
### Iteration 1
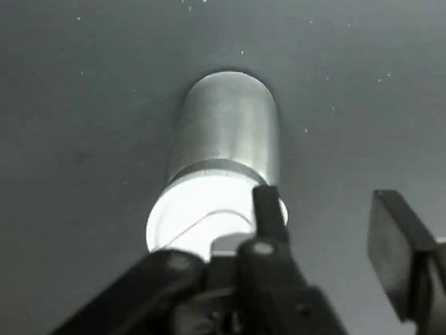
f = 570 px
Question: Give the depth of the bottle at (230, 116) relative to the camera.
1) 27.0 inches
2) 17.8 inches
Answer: 2) 17.8 inches

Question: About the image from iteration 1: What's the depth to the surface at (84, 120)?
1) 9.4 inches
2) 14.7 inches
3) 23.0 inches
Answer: 3) 23.0 inches


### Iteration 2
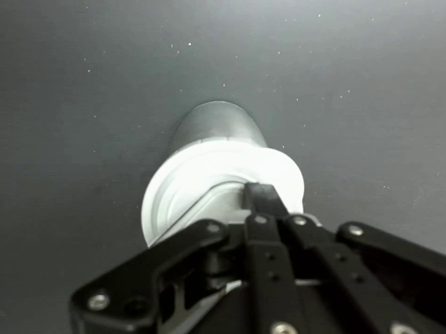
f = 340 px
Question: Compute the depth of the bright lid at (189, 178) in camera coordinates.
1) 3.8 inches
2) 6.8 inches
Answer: 2) 6.8 inches

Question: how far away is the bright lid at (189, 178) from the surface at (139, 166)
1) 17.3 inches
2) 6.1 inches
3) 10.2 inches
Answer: 3) 10.2 inches

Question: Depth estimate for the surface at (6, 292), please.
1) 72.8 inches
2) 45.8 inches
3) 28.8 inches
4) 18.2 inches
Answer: 4) 18.2 inches


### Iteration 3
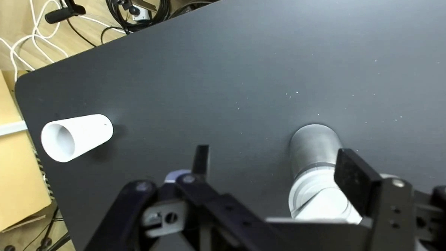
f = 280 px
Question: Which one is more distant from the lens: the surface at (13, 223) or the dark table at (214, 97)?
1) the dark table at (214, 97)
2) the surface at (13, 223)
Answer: 2) the surface at (13, 223)

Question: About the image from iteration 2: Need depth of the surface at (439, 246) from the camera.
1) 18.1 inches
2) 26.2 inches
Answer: 1) 18.1 inches

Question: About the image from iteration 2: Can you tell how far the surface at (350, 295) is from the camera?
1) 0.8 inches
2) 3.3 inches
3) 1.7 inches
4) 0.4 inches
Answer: 2) 3.3 inches

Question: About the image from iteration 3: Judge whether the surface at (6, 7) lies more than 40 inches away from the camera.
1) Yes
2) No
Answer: 1) Yes

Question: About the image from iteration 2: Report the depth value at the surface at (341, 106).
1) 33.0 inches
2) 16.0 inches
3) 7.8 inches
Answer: 2) 16.0 inches

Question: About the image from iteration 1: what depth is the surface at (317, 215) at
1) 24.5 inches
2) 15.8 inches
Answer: 1) 24.5 inches

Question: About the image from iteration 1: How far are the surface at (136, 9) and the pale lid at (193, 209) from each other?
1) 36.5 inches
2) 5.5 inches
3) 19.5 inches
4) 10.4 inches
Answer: 4) 10.4 inches

